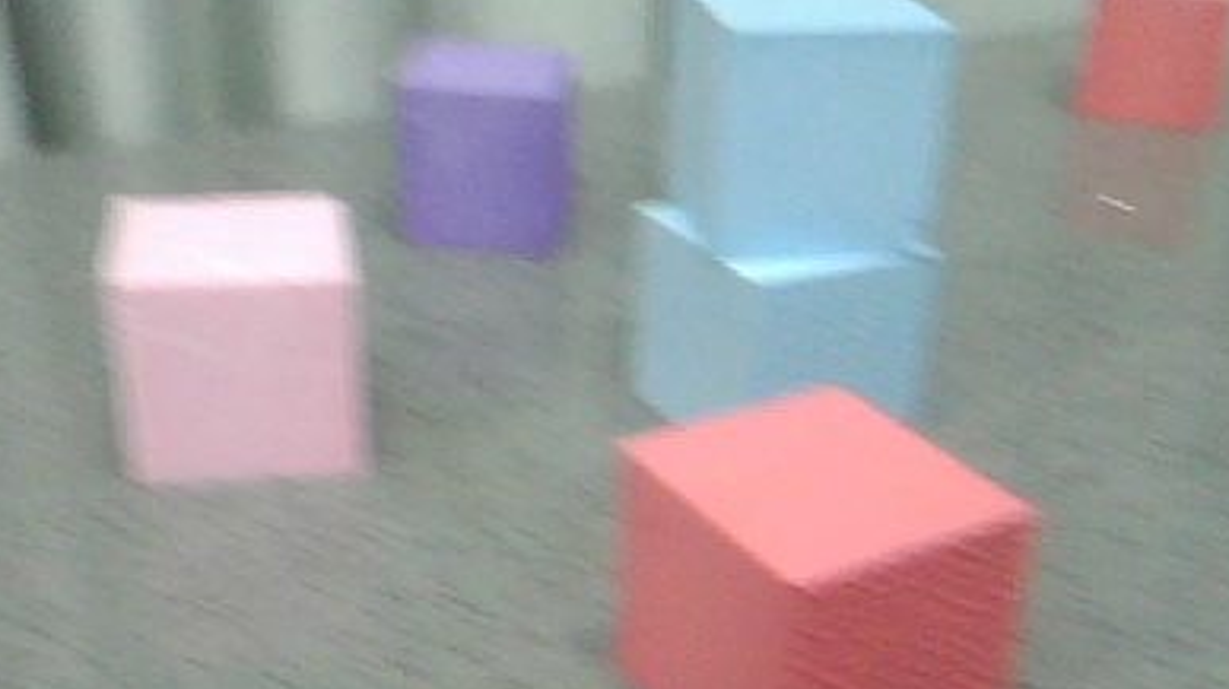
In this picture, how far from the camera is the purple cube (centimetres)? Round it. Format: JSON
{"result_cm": 56}

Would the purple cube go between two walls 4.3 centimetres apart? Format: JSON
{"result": false}

